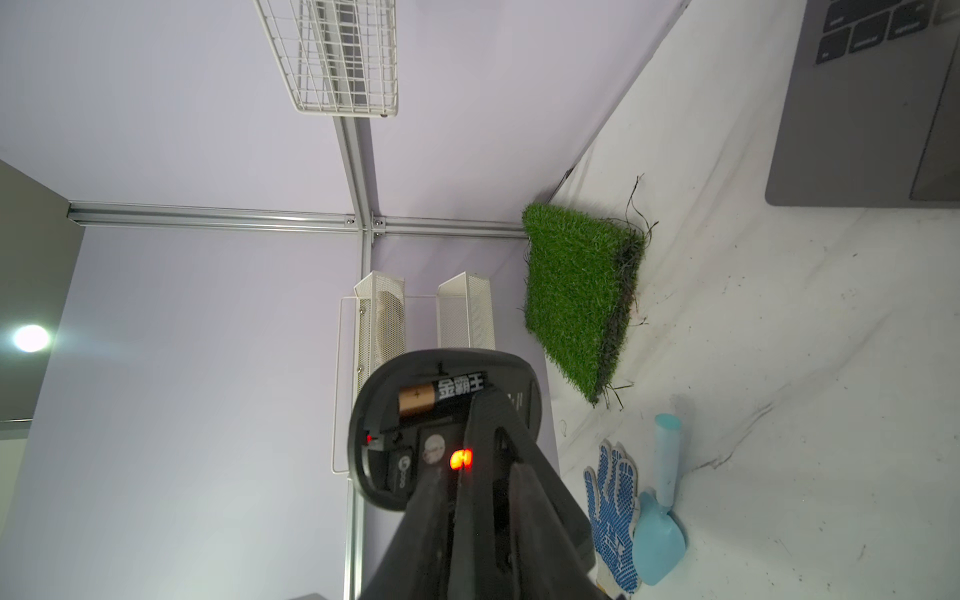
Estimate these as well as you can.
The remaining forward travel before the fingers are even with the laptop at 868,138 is 174 millimeters.
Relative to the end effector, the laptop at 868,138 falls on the right.
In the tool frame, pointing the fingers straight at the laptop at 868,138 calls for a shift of 252 millimeters right and 74 millimeters up.
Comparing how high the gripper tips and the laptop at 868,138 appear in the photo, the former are lower.
